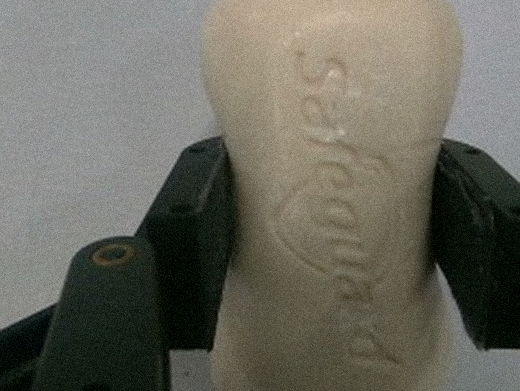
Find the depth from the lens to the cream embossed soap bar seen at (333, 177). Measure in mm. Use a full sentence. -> The range from the camera to the cream embossed soap bar seen at (333, 177) is 84 millimeters.
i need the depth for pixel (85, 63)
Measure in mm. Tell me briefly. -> The depth of pixel (85, 63) is 124 millimeters.
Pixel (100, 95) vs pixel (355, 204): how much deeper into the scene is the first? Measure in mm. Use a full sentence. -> The difference in camera distance, pixel (100, 95) minus pixel (355, 204), is 40 millimeters.
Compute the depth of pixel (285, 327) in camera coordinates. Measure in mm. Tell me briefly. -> Along the camera's viewing axis, pixel (285, 327) is 89 millimeters out.
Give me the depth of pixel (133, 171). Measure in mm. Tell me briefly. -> The picture puts pixel (133, 171) at a depth of 123 millimeters.
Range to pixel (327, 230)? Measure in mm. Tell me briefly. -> The depth of pixel (327, 230) is 85 millimeters.
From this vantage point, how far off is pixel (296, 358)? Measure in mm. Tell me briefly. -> The distance from the camera to pixel (296, 358) is 89 millimeters.
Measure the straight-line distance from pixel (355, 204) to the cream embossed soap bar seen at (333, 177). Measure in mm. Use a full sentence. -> The distance separating pixel (355, 204) and the cream embossed soap bar seen at (333, 177) is roughly 6 millimeters.
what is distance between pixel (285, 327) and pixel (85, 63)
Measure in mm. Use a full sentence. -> The real-world distance between pixel (285, 327) and pixel (85, 63) is approximately 84 millimeters.
